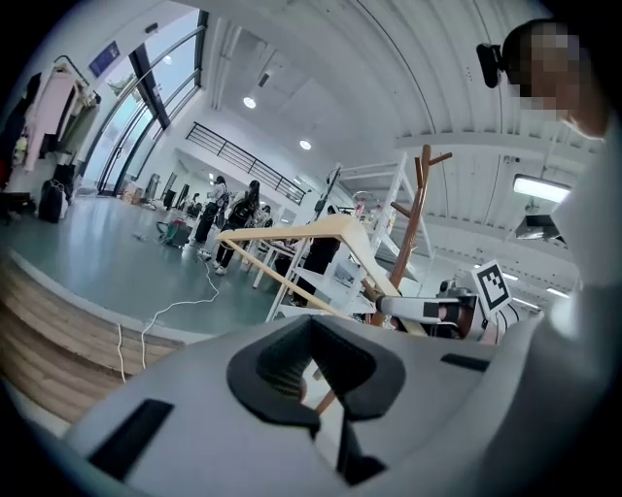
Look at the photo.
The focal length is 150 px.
Input: distance from the surface at (200, 226) to the surface at (214, 295)? Give it in cm. Round it. Write numbers in words.
Output: two hundred sixteen centimetres
Input: Checking: how far is the surface at (419, 166) from the surface at (197, 258)? Give it in cm. Round it. Write numbers in words.
Output: two hundred eighty-eight centimetres
Input: The surface at (203, 231) is how far from the surface at (395, 121)? Give it in cm. Round it. Write numbers in words.
Output: three hundred eighty-nine centimetres
Input: What is the depth value of the surface at (197, 258)? Give it in cm. Round it. Write numbers in words.
Output: two hundred thirteen centimetres
